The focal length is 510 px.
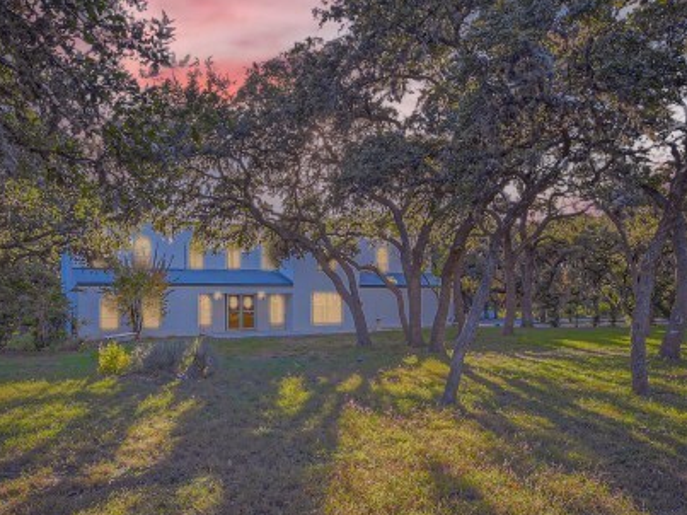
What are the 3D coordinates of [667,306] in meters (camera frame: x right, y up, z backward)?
(24.15, -3.64, -39.43)

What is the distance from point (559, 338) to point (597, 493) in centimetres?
2171

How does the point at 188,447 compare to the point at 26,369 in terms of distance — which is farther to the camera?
the point at 26,369

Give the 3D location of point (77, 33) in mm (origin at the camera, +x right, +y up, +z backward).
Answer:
(-2979, 2502, -5598)

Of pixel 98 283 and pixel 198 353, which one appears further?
pixel 98 283

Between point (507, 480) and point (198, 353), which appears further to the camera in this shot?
point (198, 353)

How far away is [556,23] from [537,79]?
1144 millimetres

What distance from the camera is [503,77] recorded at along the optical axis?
8.63 meters

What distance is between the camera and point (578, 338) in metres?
25.6

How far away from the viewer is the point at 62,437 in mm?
7664

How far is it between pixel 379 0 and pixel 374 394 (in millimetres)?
8556

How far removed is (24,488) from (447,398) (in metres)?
6.99

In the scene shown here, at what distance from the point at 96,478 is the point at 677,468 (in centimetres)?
690

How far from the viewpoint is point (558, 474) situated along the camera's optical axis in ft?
19.4

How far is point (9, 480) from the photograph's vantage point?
5855mm

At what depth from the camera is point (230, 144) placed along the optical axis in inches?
625

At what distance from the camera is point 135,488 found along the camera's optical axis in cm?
556

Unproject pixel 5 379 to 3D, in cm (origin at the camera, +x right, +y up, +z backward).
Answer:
(-933, -336, -1371)

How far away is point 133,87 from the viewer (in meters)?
5.69

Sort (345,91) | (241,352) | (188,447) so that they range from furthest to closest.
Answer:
(241,352), (345,91), (188,447)

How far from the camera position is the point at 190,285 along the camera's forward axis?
2899cm

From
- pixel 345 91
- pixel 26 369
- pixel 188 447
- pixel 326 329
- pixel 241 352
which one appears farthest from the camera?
pixel 326 329

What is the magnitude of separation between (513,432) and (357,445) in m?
2.47
